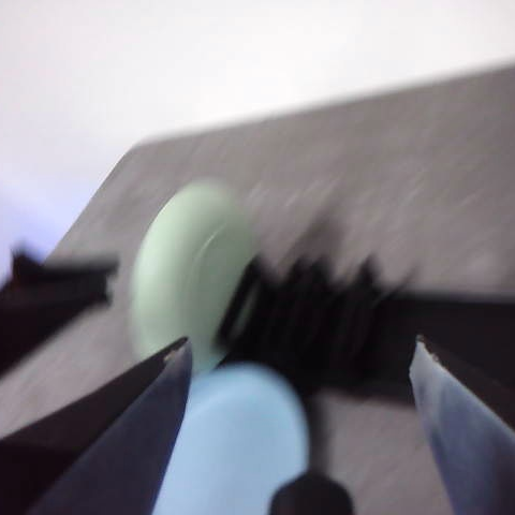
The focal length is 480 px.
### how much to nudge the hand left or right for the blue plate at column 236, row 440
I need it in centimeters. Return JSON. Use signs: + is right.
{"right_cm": -6.5}

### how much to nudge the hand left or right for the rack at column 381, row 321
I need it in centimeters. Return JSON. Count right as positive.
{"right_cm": 7.7}

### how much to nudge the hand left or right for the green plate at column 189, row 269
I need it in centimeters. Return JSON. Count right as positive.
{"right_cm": -9.8}

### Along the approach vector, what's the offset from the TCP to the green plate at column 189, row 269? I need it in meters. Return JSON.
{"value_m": 0.270}

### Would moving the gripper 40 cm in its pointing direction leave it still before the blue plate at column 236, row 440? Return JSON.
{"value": false}

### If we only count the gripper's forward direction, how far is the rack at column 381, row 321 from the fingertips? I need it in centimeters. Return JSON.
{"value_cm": 30.2}

